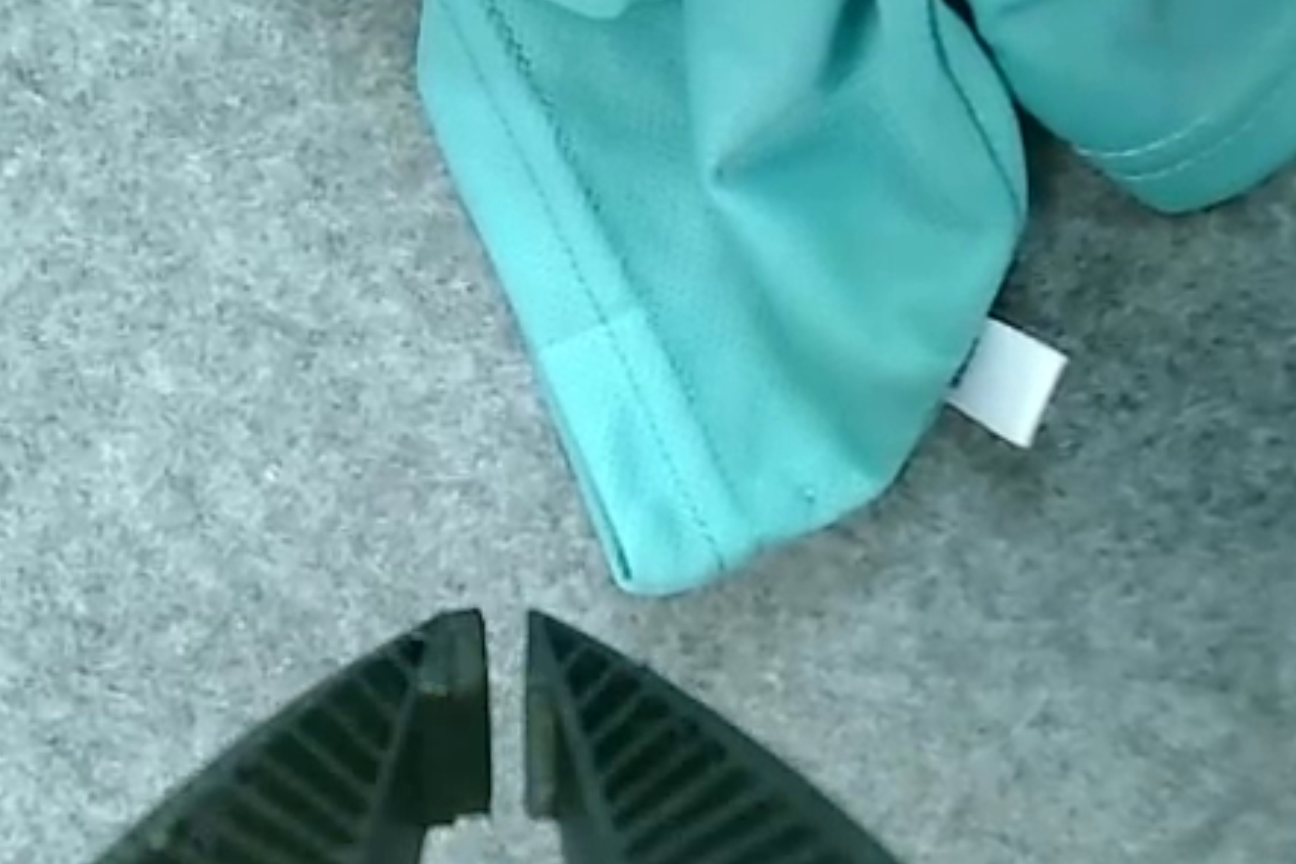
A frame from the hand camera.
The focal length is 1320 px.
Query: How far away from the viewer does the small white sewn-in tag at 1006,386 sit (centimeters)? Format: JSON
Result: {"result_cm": 17.7}
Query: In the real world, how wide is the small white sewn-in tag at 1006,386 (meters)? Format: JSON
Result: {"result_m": 0.012}
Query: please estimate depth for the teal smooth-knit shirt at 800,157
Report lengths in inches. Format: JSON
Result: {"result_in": 7.0}
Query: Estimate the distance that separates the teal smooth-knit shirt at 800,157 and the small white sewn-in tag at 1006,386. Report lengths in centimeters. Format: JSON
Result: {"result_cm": 4.1}
